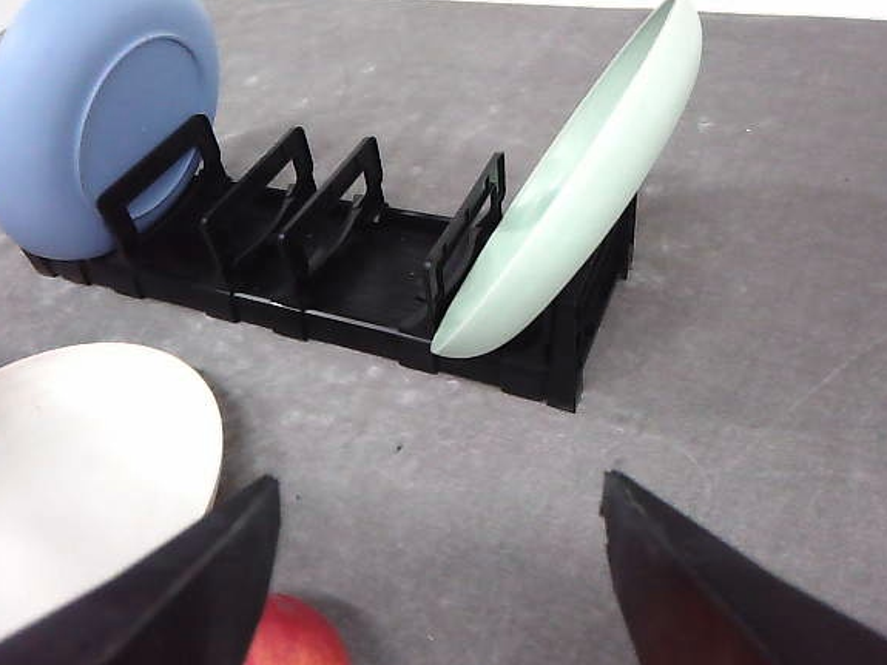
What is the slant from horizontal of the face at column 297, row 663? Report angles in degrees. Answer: 48°
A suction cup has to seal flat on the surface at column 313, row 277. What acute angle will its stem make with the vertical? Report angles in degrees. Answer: 84°
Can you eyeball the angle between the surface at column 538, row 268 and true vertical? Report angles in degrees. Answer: 0°
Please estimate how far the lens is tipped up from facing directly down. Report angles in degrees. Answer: 43°
